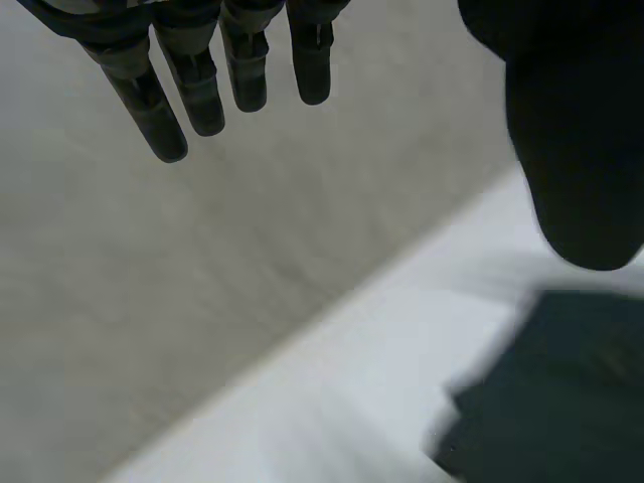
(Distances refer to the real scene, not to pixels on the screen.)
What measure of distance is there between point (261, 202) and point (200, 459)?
382mm

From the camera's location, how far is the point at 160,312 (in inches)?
23.69

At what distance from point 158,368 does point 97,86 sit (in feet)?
1.38

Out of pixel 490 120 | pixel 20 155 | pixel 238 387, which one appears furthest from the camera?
pixel 490 120

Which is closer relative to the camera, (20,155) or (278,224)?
(20,155)

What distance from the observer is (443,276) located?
634 millimetres

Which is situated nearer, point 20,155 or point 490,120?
point 20,155

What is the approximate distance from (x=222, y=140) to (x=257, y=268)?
0.695 feet

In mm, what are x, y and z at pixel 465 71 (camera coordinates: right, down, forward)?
(289, -352, 797)

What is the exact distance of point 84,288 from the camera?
55.8 centimetres

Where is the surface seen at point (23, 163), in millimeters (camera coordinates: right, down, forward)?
(-397, -108, 519)

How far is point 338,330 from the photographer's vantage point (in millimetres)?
638

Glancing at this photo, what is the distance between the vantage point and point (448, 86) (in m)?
0.78

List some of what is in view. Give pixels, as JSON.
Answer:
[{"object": "shorts", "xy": [553, 404]}]

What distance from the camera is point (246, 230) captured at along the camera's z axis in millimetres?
645

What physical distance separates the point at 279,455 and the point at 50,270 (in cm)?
39.5

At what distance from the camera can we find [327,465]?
0.42 meters

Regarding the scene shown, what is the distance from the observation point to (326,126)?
68.7cm
